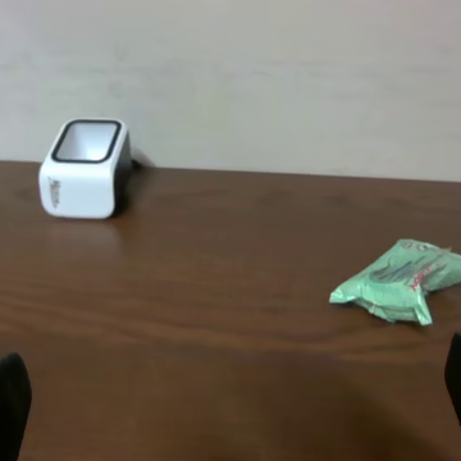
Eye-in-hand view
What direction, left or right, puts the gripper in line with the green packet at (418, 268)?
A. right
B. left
A
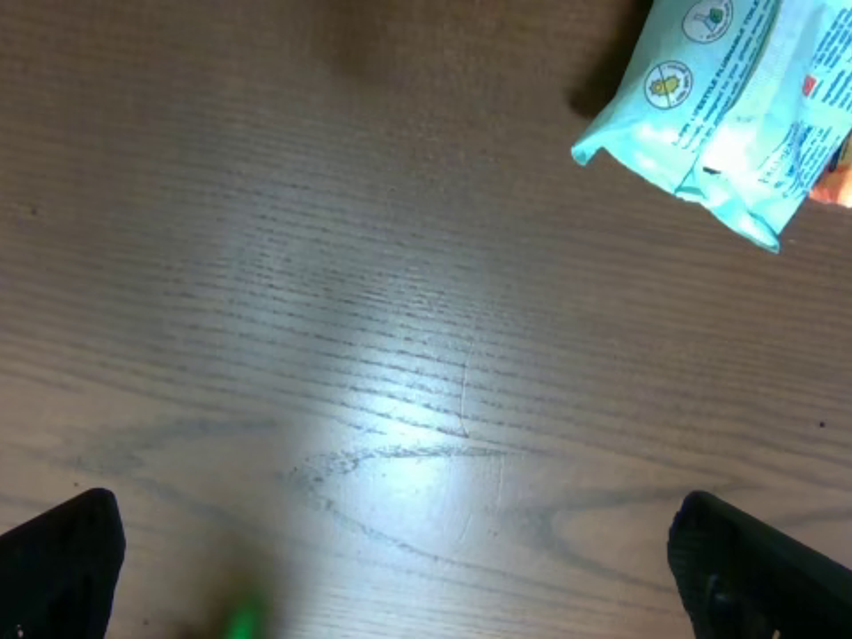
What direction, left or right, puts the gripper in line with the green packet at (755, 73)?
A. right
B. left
A
